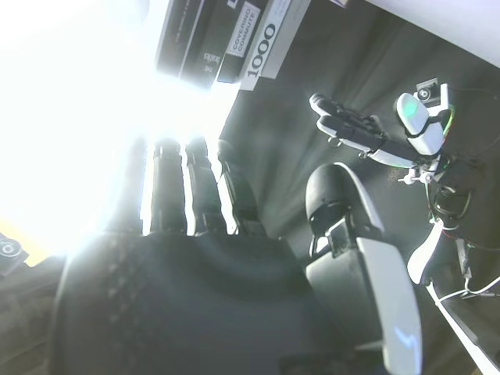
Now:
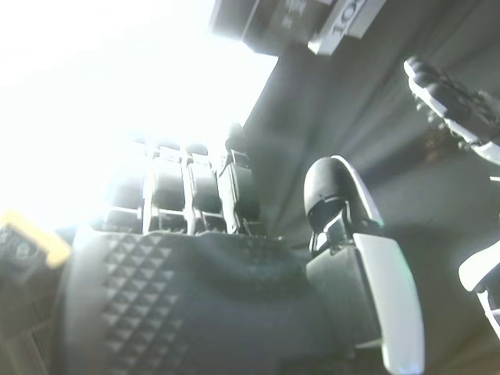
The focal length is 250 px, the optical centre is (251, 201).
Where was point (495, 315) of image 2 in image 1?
[443, 303]
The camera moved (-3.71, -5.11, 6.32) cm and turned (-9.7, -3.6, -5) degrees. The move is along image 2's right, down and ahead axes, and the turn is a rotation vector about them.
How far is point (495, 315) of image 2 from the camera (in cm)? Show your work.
Match in image 1: (443, 303)
Lens distortion: too large to triangulate
Depth ≈ 39.7 cm
